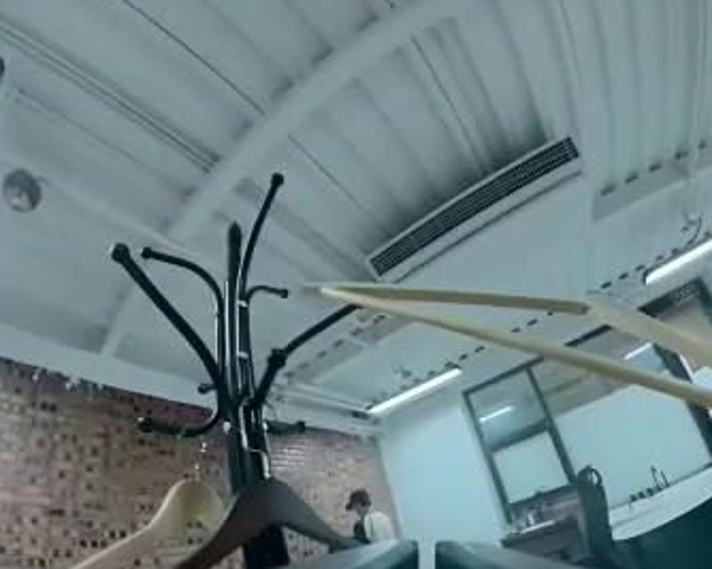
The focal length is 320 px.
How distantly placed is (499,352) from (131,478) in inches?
335.68

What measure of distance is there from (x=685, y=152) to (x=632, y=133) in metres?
1.580

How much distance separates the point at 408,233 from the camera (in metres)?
4.143

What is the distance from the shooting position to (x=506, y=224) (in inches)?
153.35

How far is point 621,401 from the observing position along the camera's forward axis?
5.926 meters

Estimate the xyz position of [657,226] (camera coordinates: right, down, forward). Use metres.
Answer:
(6.019, -1.572, 5.071)

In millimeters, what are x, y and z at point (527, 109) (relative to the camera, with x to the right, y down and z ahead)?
(1861, -2126, 3362)

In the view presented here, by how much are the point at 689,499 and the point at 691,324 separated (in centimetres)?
547.6

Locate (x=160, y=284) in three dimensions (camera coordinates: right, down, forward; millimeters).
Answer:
(-2624, -90, 4249)

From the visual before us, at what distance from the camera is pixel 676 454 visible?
4439 millimetres

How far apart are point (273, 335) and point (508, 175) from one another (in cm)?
441.7

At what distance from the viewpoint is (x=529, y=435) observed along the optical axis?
6.905m

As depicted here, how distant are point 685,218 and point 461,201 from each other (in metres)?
5.650

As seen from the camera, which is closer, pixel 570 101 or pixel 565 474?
pixel 570 101

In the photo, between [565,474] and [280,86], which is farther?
[565,474]

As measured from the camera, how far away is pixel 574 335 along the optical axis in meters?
7.290

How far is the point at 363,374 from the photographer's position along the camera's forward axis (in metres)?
7.349

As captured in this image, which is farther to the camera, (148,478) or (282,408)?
(282,408)

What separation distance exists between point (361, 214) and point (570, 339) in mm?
6803

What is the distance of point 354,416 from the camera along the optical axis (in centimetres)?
884.8

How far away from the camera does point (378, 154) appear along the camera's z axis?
360.3 centimetres
